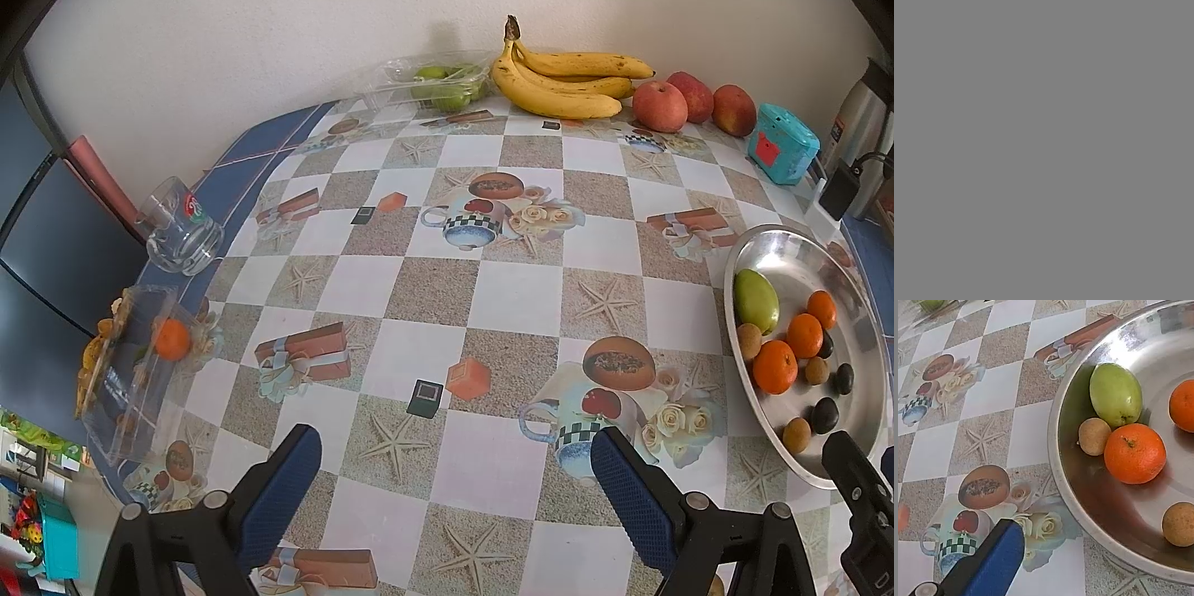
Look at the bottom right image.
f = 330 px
Operator: Which of point [1152, 565] and point [953, 481] is at the front, depth-wise?
Robot: point [1152, 565]
Operator: Is point [990, 437] more than 10 cm from where the picture was taken?
Robot: yes
Operator: depth of point [993, 301]
Robot: approx. 41.9 cm
Operator: i need the depth for point [1067, 329]
Robot: approx. 32.7 cm
Operator: Distance from point [1176, 331] to point [953, 481]?
Robot: approx. 23.7 cm
